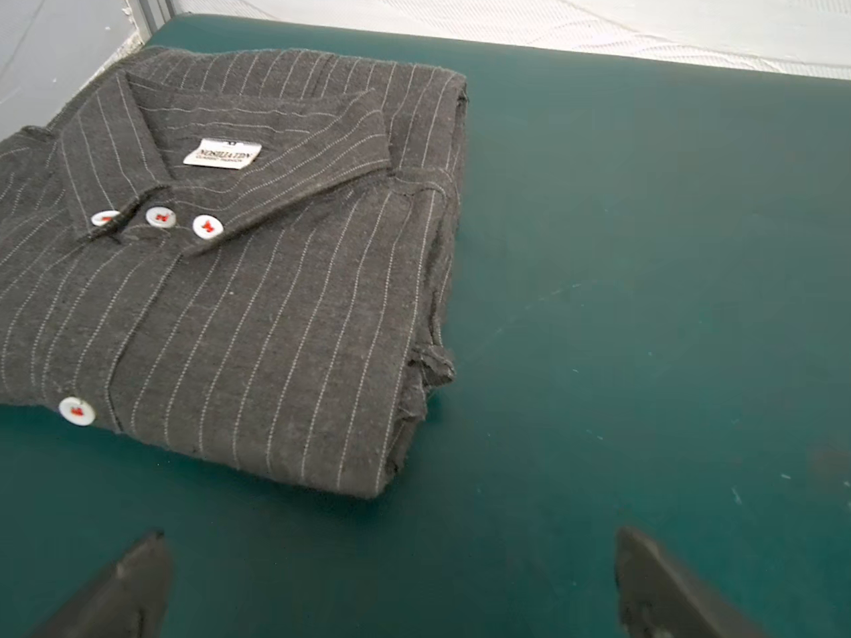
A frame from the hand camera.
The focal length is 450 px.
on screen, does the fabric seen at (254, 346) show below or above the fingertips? above
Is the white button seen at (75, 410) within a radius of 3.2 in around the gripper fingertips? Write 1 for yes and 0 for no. 0
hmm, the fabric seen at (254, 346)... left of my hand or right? left
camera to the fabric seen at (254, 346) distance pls 6.2 in
